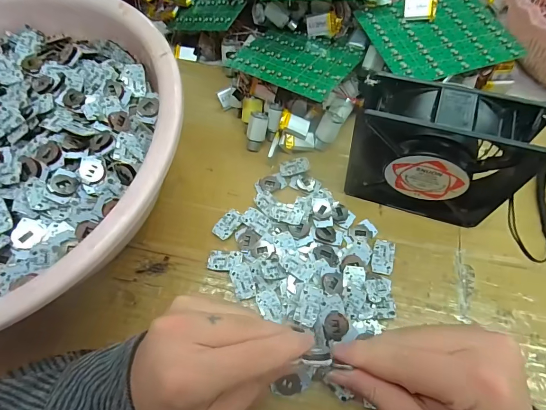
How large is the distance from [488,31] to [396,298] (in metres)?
0.268

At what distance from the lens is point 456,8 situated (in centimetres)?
33.5

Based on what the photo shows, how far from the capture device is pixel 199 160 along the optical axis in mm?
364

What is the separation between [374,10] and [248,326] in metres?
0.319

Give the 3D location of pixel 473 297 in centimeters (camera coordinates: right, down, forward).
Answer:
(16.5, 7.6, 27.6)

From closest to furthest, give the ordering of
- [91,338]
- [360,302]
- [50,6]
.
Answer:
[360,302] < [91,338] < [50,6]

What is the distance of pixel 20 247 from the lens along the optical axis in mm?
251

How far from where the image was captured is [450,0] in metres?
0.341

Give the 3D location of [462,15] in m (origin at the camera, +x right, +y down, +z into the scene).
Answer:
(0.187, -0.186, 0.330)

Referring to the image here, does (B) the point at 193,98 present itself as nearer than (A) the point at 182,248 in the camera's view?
No

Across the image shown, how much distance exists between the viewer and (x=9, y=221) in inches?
9.95

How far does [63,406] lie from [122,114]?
214mm

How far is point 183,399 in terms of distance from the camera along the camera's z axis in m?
0.170

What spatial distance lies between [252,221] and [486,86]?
0.908 feet

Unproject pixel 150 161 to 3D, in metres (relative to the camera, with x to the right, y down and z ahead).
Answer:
(-0.085, -0.030, 0.240)

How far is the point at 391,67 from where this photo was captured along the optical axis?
0.304 meters

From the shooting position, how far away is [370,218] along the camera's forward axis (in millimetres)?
315

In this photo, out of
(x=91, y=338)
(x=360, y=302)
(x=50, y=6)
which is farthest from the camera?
(x=50, y=6)

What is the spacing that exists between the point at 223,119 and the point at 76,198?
17.4 cm

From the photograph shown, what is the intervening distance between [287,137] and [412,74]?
0.411 ft

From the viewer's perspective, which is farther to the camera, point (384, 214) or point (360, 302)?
point (384, 214)

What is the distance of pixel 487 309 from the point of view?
0.890ft
